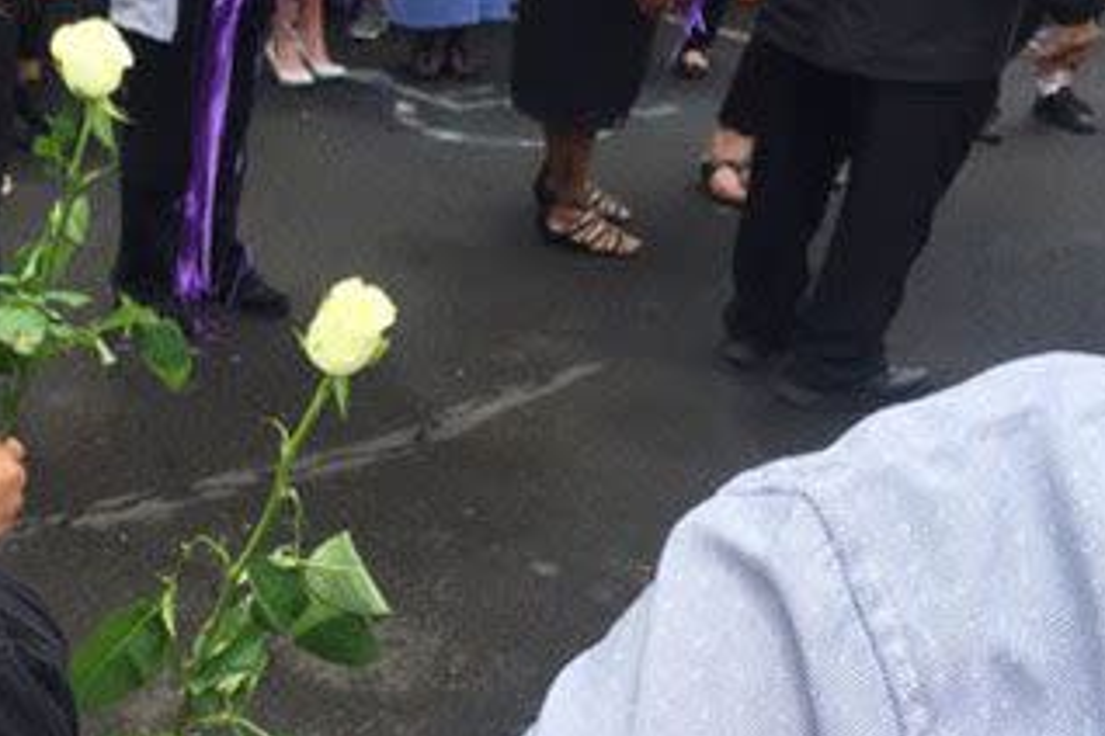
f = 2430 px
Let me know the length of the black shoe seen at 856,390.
1.0 feet
